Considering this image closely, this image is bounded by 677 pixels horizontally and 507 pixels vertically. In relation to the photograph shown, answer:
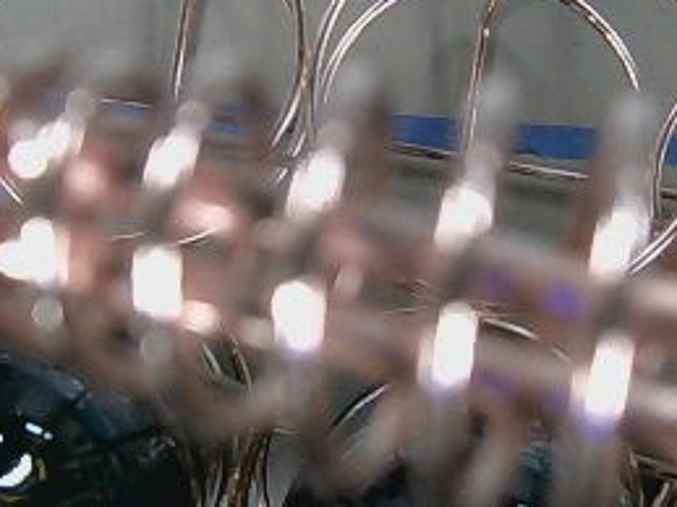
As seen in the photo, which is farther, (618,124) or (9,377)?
(618,124)

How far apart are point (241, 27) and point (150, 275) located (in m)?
0.205

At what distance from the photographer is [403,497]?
19.3cm

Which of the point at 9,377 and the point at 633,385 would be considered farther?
the point at 9,377

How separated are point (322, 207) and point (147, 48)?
20.7 centimetres

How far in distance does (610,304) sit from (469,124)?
0.649 ft

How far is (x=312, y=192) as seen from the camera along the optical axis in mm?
178

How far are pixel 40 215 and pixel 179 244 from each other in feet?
0.081

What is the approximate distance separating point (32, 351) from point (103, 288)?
27 millimetres

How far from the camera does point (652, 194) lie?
1.179ft

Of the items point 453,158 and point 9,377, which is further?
point 453,158

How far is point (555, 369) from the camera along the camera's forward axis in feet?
0.558

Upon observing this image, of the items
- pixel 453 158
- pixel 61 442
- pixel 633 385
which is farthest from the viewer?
pixel 453 158

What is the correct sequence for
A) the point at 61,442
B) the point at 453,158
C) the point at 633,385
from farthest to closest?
the point at 453,158 → the point at 61,442 → the point at 633,385

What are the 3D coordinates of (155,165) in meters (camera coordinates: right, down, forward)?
(-0.027, -0.013, 0.181)

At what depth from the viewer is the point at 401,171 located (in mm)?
362

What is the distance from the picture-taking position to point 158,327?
0.177 m

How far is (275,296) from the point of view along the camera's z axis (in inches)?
6.62

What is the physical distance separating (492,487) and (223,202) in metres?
0.061

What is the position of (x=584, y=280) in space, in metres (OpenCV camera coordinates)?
(0.036, 0.004, 0.174)

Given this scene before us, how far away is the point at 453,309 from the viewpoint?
0.171 meters

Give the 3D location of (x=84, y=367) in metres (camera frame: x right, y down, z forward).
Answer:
(-0.041, 0.019, 0.201)

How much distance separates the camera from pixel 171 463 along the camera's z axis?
21.1 cm
